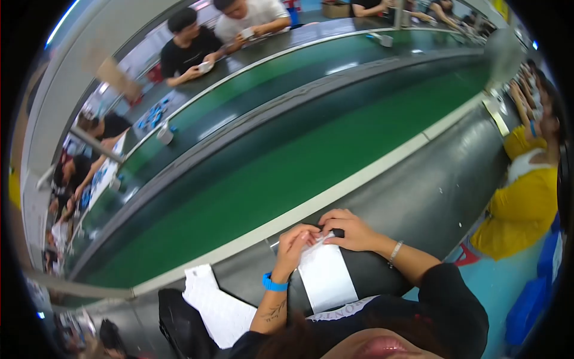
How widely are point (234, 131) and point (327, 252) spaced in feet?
1.492

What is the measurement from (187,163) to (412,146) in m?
0.717

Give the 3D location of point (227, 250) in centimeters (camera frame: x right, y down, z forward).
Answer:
(-16.3, 16.4, 43.2)

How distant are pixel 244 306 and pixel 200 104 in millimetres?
791

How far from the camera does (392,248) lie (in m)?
0.331

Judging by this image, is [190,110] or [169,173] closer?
[169,173]

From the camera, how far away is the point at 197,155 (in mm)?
568

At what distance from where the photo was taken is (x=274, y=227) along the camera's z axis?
0.436 meters

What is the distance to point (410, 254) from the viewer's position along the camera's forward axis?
0.313 m

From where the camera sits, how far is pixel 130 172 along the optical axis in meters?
0.745

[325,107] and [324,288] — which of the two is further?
[325,107]

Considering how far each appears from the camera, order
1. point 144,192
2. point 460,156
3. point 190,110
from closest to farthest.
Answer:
point 460,156 < point 144,192 < point 190,110

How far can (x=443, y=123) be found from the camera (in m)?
0.432

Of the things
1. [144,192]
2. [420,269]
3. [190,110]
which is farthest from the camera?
[190,110]

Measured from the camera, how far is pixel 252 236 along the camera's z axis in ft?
1.435

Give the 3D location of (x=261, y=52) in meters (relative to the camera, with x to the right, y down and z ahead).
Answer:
(-0.203, -0.920, 1.008)

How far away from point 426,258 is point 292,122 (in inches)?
19.98

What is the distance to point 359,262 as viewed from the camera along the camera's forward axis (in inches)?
14.37

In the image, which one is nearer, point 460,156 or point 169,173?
point 460,156

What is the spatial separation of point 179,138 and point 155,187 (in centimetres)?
24.7

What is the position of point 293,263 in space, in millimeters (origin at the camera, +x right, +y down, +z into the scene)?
(5, 152, 338)

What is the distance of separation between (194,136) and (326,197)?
604 mm

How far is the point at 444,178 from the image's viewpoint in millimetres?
386
